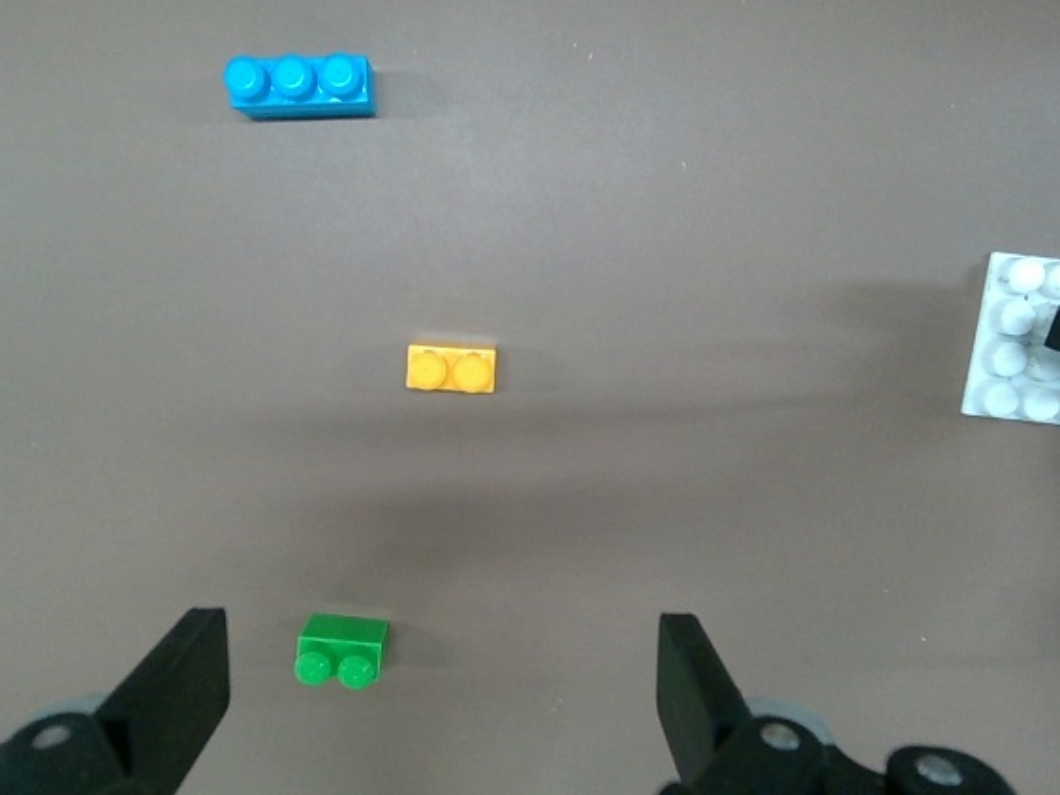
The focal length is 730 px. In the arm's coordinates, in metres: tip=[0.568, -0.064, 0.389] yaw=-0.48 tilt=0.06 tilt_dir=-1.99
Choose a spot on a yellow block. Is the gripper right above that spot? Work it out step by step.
Yellow block: pixel (463, 371)
Spot straight below the gripper: (476, 364)
Gap right in the image ~ -0.010 m
Gap up in the image ~ -0.004 m
Image right, in the arm's axes = (cos(yaw), sin(yaw)) = (cos(-0.48), sin(-0.48)) = (0.887, -0.462)
Image up, in the arm's axes = (-sin(yaw), cos(yaw)) = (0.462, 0.887)
Move = gap right * image right + gap up * image up = -0.010 * (0.887, -0.462) + (-0.004) * (0.462, 0.887) = (-0.011, 0.001) m
New position = tip + move = (0.568, -0.064) + (-0.011, 0.001) = (0.557, -0.063) m
Length of the move = sqrt((-0.011)**2 + 0.001**2) = 0.011 m
Lined up (within 0.02 m)? 0.011 < 0.02, so yes
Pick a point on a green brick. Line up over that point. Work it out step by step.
Green brick: pixel (339, 645)
Spot straight below the gripper: (476, 364)
Gap right in the image ~ -0.109 m
Gap up in the image ~ -0.213 m
Image right, in the arm's axes = (cos(yaw), sin(yaw)) = (cos(-0.48), sin(-0.48)) = (0.887, -0.462)
Image up, in the arm's axes = (-sin(yaw), cos(yaw)) = (0.462, 0.887)
Move = gap right * image right + gap up * image up = -0.109 * (0.887, -0.462) + (-0.213) * (0.462, 0.887) = (-0.195, -0.139) m
New position = tip + move = (0.568, -0.064) + (-0.195, -0.139) = (0.373, -0.203) m
Length of the move = sqrt((-0.195)**2 + (-0.139)**2) = 0.239 m
Lined up to begin with (within 0.02 m)? 0.239 >= 0.02, so no
